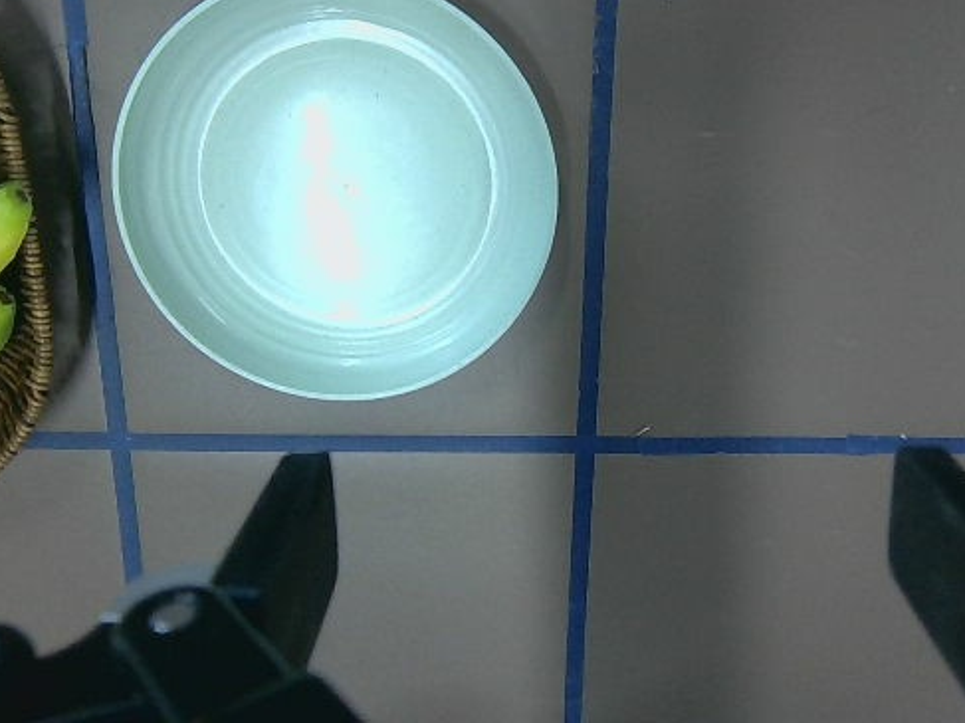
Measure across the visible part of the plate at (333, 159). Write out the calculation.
Actual size ≈ 19.5 cm
Edges: (113, 183), (555, 183)
Size in pixels = 555 - 113 = 442 px
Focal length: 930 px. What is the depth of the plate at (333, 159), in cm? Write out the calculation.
Distance = focal length × actual size / size in pixels = 930 × 19.5 / 442 = 41.0 cm
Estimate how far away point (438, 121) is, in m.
0.42
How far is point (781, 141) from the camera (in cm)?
43.6
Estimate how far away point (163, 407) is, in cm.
46.5
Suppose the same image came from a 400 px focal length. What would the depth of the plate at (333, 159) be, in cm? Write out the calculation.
Distance = focal length × actual size / size in pixels = 400 × 19.5 / 442 = 17.6 cm
